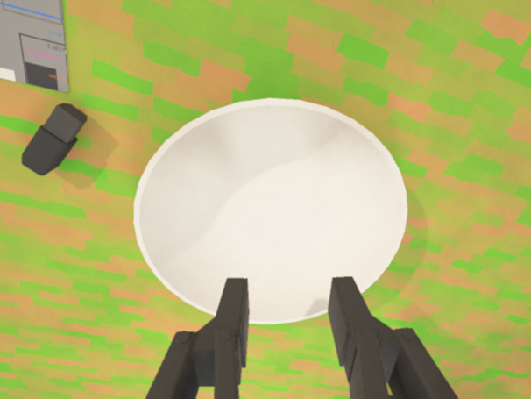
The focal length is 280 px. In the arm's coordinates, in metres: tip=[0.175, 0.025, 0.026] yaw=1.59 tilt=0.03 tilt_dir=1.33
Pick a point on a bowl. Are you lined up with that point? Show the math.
Bowl: at (270, 207)
Going straight down, the gripper lands at: (280, 219)
Gap right in the picture: about -0.007 m
Gap up in the picture: about 0.010 m
Picture right, in the arm's axes = (cos(yaw), sin(yaw)) = (cos(1.59), sin(1.59)) = (-0.019, 1.000)
Picture up, in the arm's axes = (-sin(yaw), cos(yaw)) = (-1.000, -0.019)
Move = gap right * picture right + gap up * picture up = -0.007 * (-0.019, 1.000) + 0.010 * (-1.000, -0.019) = (-0.010, -0.007) m
Goal = tip + move = (0.175, 0.025) + (-0.010, -0.007) = (0.165, 0.018) m
Length of the move = sqrt((-0.010)^2 + (-0.007)^2) = 0.012 m
Lined up (within 0.02 m)? 0.012 < 0.02, so yes
